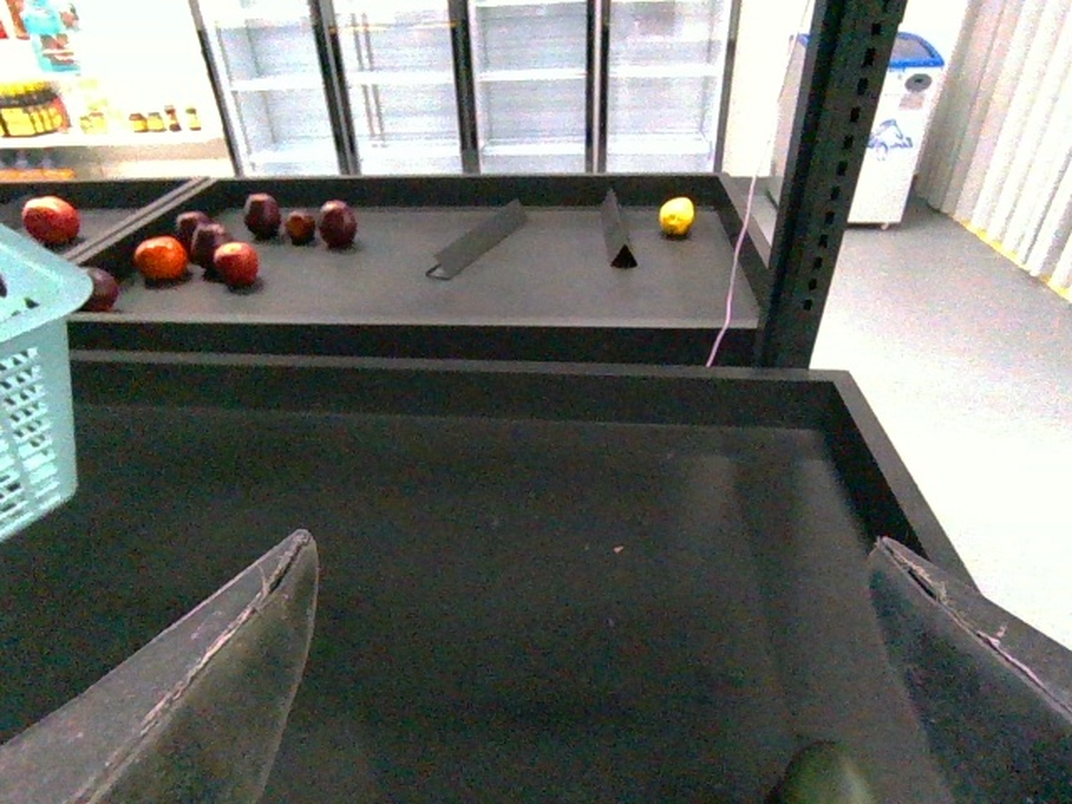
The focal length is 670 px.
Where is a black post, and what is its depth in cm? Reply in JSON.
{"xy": [855, 32], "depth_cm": 59.1}
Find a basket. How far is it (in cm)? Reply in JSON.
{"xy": [42, 288], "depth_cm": 42.1}
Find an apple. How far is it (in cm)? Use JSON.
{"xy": [51, 218], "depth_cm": 136.8}
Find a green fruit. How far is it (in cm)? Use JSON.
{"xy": [824, 774], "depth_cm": 41.8}
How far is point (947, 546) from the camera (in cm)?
55.2
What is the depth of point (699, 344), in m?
0.861
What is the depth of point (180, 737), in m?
0.067
